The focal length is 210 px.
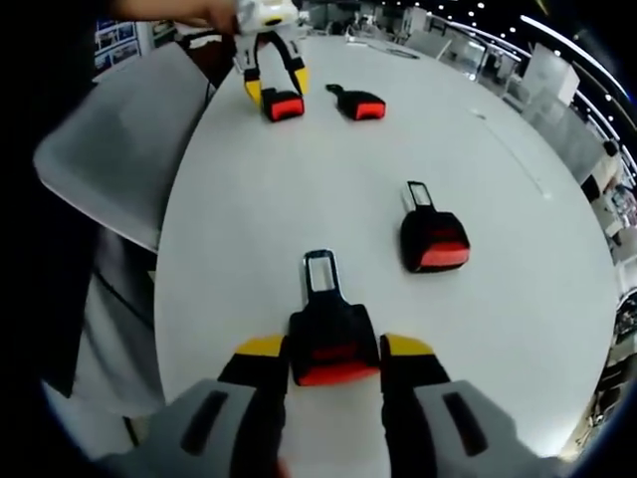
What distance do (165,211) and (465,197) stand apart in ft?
1.135

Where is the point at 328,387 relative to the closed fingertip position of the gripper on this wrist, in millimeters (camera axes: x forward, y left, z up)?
(-11, 2, -33)

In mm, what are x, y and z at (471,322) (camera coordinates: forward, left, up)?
(134, -119, -65)

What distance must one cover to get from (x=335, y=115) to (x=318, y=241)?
0.681ft

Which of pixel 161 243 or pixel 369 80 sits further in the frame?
pixel 369 80

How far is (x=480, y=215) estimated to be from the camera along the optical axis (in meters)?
0.185

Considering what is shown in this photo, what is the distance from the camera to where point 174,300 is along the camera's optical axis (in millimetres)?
135

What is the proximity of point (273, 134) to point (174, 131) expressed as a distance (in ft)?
0.605

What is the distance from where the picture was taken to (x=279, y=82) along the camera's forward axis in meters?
0.345

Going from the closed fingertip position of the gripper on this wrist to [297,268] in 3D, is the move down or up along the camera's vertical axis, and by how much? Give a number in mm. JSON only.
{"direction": "up", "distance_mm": 43}

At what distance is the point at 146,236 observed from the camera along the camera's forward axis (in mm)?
158

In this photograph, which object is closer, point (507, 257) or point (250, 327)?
point (250, 327)

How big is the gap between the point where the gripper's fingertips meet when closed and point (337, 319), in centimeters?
2.4

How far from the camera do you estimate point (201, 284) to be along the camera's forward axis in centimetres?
14.4

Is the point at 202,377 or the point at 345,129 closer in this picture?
the point at 202,377

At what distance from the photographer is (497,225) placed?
0.181 metres

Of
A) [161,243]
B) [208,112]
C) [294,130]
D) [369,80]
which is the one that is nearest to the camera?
[161,243]

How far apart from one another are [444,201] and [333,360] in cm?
18.2

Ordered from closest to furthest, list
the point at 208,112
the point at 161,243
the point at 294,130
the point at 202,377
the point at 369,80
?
the point at 202,377, the point at 161,243, the point at 294,130, the point at 208,112, the point at 369,80

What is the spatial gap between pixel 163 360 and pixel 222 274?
0.094 meters

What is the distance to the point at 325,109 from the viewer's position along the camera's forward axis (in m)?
0.272

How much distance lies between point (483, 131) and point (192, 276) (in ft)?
1.727

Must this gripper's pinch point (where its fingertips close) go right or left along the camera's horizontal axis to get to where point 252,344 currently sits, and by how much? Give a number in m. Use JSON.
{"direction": "left", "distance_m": 0.040}

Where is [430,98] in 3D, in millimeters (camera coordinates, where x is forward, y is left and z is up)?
(346, -234, 326)

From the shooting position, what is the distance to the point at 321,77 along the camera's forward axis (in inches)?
14.24

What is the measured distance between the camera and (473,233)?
173 millimetres

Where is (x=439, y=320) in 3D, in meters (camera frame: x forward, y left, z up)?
(0.136, -0.086, -0.059)
